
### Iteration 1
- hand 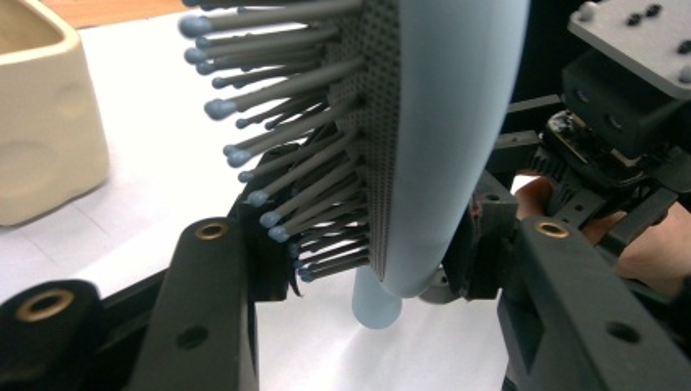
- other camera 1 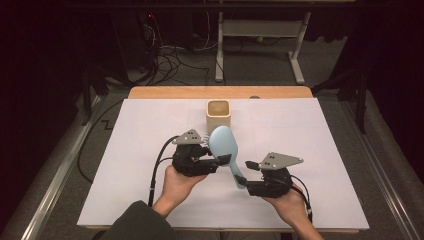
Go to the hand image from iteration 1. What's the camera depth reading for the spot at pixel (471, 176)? 2.6 in

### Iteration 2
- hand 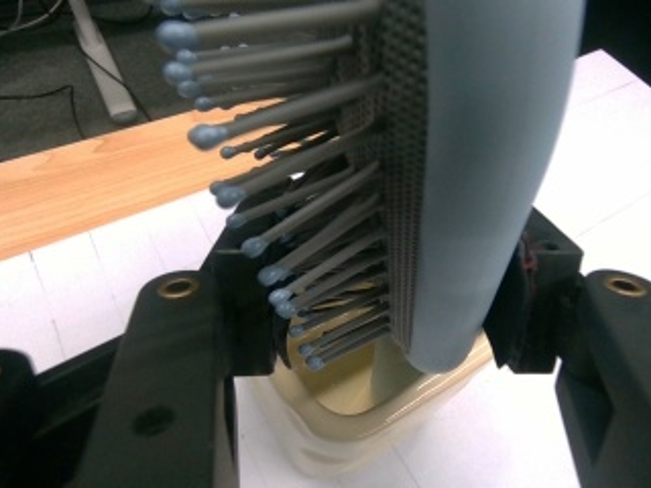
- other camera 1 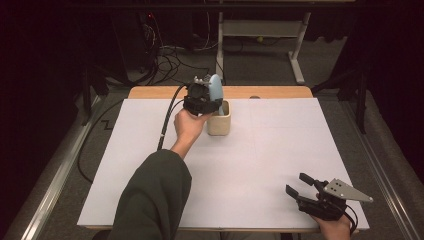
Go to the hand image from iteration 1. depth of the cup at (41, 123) 7.2 in
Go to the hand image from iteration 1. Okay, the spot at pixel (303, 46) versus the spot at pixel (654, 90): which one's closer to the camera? the spot at pixel (303, 46)
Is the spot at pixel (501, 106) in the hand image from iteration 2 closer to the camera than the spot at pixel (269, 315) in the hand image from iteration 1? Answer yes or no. yes
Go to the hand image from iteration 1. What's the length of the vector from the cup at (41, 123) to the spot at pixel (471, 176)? 8.6 in
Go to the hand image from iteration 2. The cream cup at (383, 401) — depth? 4.9 in
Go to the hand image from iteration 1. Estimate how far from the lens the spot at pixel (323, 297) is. 9.8 in
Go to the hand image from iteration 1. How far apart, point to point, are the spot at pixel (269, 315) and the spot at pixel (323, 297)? 1.6 in
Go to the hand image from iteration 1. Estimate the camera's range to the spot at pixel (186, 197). 10.5 in
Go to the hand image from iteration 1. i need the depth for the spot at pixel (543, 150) 7.0 in
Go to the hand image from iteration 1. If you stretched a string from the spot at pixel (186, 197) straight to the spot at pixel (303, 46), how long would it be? 9.1 in
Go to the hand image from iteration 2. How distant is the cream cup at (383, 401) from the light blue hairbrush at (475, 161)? 3.5 in
